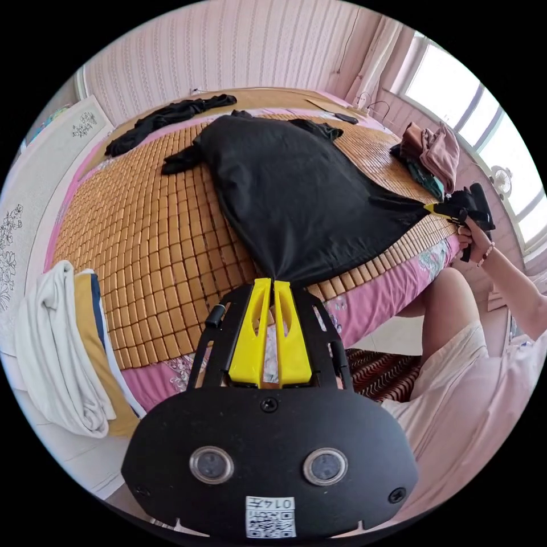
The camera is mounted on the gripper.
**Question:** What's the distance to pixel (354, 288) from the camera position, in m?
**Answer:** Around 0.307 m.

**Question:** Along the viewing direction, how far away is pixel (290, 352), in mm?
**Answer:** Around 71 mm.

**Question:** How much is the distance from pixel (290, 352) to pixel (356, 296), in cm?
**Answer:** Around 28.0 cm.

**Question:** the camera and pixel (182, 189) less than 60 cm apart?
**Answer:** Yes.

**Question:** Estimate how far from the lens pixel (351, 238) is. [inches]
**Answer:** Around 12.2 in.

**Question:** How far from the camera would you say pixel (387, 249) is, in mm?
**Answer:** Around 346 mm.

